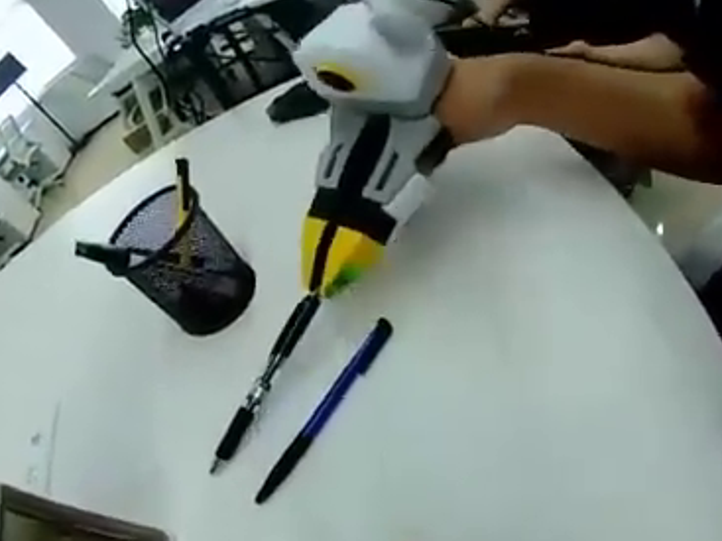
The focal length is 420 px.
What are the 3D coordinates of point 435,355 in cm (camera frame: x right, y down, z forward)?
(4.8, 5.1, 25.5)

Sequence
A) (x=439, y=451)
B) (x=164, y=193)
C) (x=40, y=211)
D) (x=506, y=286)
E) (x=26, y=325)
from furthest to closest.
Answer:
(x=40, y=211), (x=26, y=325), (x=164, y=193), (x=506, y=286), (x=439, y=451)

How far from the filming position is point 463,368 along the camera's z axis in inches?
9.62

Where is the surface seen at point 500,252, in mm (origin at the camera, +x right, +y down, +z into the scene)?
(102, -16, 292)

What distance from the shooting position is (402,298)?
0.955 feet

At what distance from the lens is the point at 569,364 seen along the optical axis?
0.23 m

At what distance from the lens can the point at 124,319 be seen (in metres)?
0.38

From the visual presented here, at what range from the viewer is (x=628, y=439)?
18.6 centimetres

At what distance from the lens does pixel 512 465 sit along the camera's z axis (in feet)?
0.65

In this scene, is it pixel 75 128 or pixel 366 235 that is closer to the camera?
pixel 366 235

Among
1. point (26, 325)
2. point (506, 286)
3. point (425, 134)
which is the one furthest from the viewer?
point (26, 325)

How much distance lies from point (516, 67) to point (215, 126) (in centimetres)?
48.7

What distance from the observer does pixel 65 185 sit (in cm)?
323.7

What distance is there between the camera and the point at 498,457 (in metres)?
0.20

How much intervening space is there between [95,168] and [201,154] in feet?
11.24

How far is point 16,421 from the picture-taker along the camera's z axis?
341 millimetres

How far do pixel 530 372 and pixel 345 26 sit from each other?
22.3 centimetres

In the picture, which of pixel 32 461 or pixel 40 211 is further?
pixel 40 211

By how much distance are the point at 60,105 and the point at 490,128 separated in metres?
4.87

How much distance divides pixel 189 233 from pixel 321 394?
14.4 centimetres

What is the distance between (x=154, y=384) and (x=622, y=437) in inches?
13.73

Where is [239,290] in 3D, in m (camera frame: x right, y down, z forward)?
(-0.097, 0.015, 0.322)

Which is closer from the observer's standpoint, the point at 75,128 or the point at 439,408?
the point at 439,408
